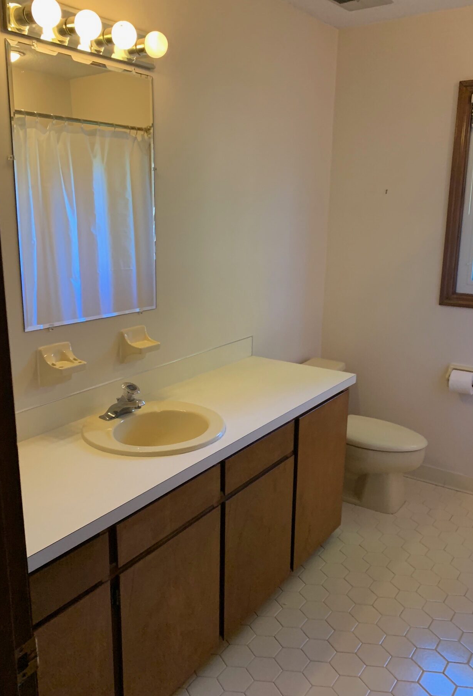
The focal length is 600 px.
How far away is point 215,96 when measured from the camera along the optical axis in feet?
7.92

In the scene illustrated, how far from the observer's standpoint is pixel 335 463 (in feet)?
8.48

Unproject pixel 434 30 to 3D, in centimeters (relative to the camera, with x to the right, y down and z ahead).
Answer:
(97, -154, 291)

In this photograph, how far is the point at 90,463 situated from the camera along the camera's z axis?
171cm

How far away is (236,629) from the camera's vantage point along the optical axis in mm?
2105

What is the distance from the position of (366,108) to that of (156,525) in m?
2.53

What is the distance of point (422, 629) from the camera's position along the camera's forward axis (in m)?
2.23

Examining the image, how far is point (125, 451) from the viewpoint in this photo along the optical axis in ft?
5.77

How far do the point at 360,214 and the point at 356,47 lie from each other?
0.86m

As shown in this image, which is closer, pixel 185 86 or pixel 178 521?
pixel 178 521

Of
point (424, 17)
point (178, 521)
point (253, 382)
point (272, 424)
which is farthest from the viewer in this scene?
point (424, 17)

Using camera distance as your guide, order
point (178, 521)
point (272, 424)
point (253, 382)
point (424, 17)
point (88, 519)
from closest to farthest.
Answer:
point (88, 519) → point (178, 521) → point (272, 424) → point (253, 382) → point (424, 17)

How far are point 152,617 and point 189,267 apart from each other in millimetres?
1325

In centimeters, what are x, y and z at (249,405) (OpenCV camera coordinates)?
(5, 21, 220)

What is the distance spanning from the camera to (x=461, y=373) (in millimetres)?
3095

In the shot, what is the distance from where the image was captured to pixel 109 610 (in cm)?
151

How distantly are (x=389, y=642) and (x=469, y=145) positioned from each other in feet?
7.49

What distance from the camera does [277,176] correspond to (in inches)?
114

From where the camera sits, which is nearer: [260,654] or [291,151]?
[260,654]

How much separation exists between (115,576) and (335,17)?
9.09 ft

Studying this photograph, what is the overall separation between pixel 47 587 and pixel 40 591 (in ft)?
0.06

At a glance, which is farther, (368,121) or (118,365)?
(368,121)

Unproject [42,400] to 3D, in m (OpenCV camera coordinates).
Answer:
(-0.62, 0.17, 1.90)
